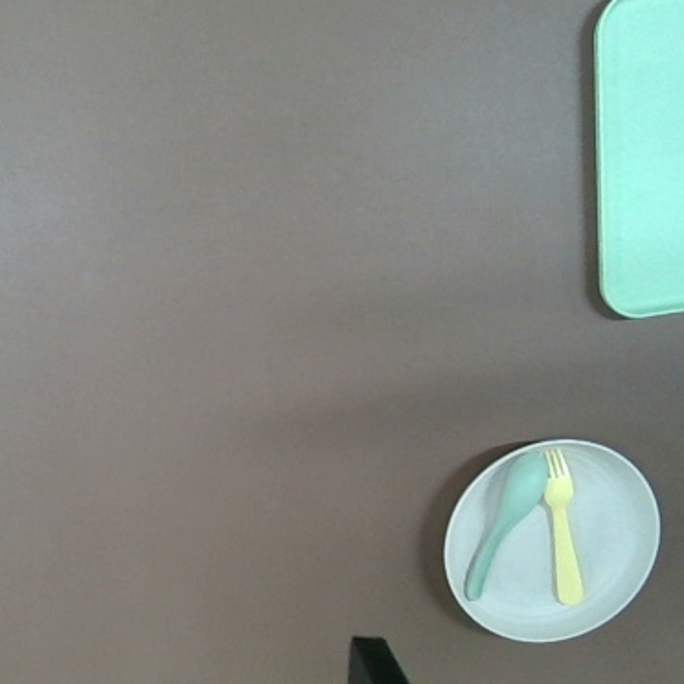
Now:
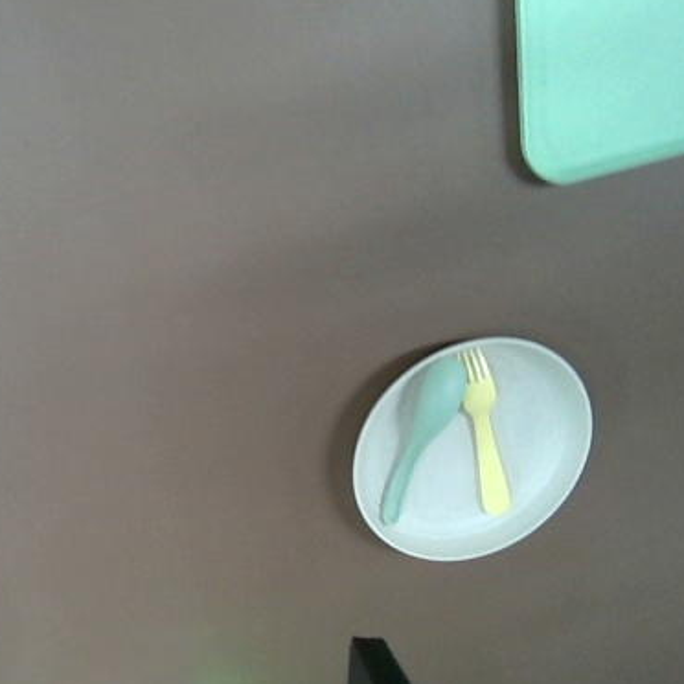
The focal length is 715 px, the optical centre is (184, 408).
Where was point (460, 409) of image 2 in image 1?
[541, 501]
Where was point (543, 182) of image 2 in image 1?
[618, 316]
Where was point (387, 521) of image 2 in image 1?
[471, 597]
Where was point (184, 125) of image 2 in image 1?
[333, 245]
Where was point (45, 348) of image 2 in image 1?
[197, 407]
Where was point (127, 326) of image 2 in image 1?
[267, 397]
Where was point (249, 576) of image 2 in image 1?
[340, 636]
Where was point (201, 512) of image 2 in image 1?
[306, 568]
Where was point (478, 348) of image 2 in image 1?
[559, 448]
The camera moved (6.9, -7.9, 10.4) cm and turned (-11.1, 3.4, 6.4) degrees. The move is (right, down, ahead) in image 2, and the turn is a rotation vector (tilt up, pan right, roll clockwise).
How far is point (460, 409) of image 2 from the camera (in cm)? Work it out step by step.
Match in image 1: (541, 501)
Lens distortion: small
Corrected for the turn = (541, 501) rotated by (11.1, -3.4, -6.4) degrees = (489, 325)
Disparity in y = 325 - 409 = -84 px
Pixels from centre = 325 - 408 = -83 px
Depth = (focal length · move down - pixels from centre · move ahead) / disparity = (715 · (-7.9) - (-83) · 10.4) / (-84) = (-5648.5 - (-863.2)) / (-84) = -4785.3 / (-84) = 57.0 cm
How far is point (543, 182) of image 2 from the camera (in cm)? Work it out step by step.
Match in image 1: (618, 316)
Lens distortion: small
Corrected for the turn = (618, 316) rotated by (11.1, -3.4, -6.4) degrees = (561, 128)
Disparity in y = 128 - 182 = -54 px
Pixels from centre = 128 - 408 = -280 px
Depth = (focal length · move down - pixels from centre · move ahead) / disparity = (715 · (-7.9) - (-280) · 10.4) / (-54) = (-5648.5 - (-2912)) / (-54) = -2736.5 / (-54) = 50.7 cm
